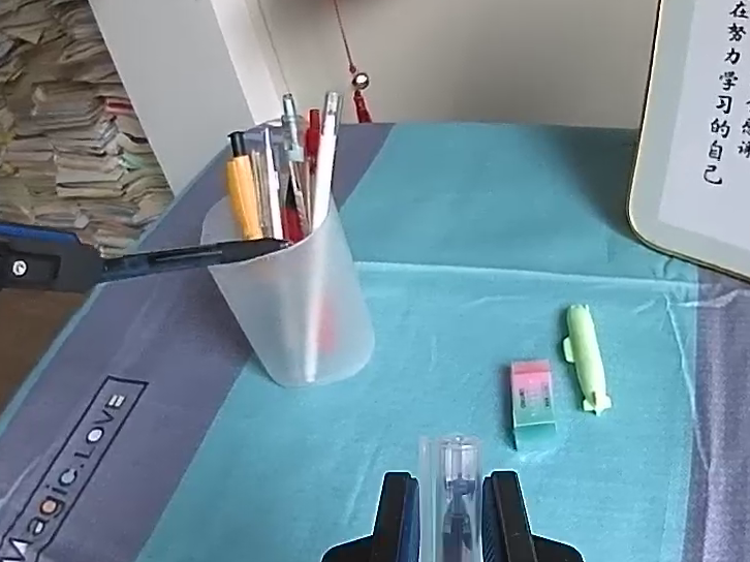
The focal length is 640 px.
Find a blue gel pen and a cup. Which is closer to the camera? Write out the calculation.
Blue gel pen: pixel (456, 453), depth ≈ 12.5 cm
Cup: pixel (295, 304), depth ≈ 30.3 cm
Comparison: 12.5 < 30.3
Closer to the camera: blue gel pen
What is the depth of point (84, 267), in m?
0.209
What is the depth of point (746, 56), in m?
0.301
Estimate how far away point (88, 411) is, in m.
0.361
